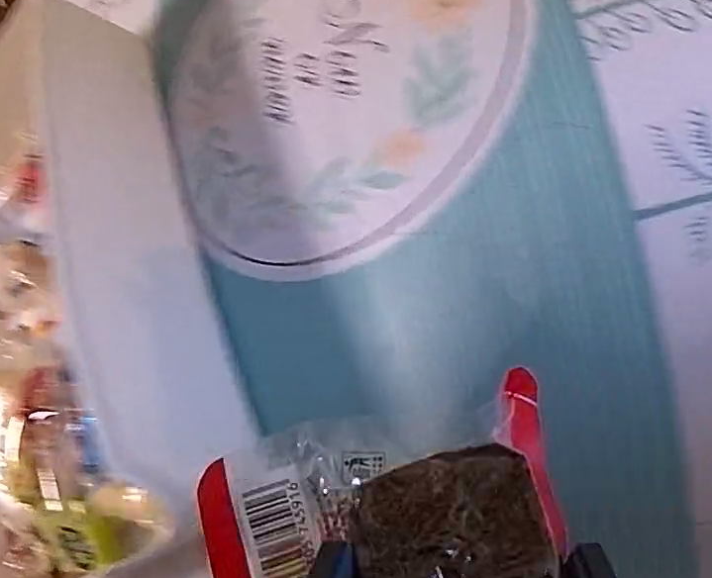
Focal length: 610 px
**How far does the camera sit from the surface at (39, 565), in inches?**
about 11.6 inches

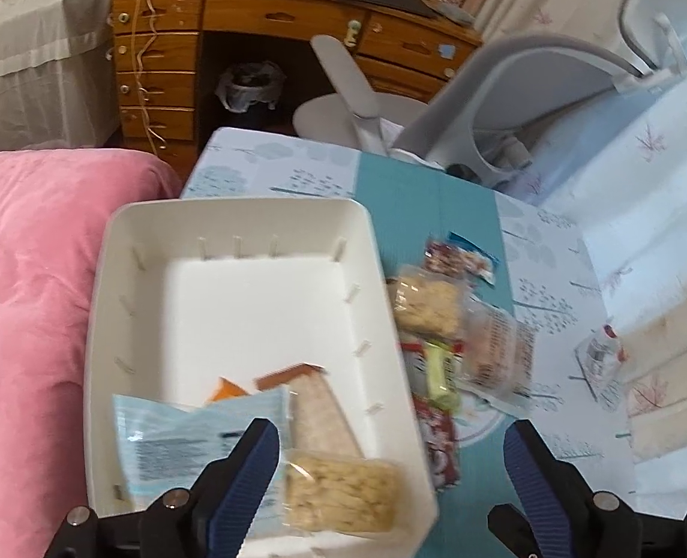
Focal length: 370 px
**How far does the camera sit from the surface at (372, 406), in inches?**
about 12.9 inches

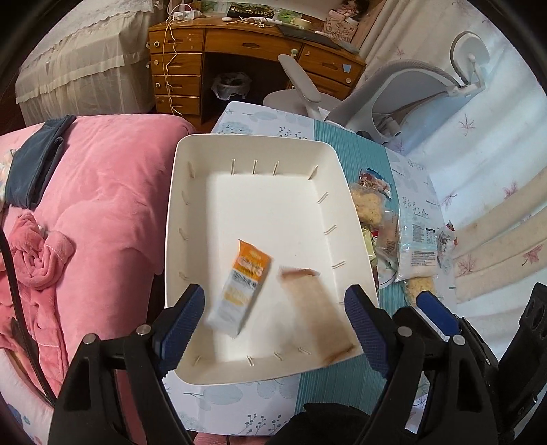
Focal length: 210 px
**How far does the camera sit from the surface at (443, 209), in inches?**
about 19.4 inches

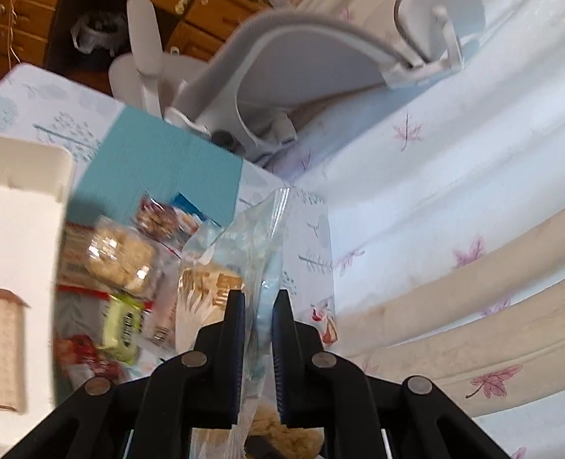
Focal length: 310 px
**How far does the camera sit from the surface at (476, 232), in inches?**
about 14.0 inches

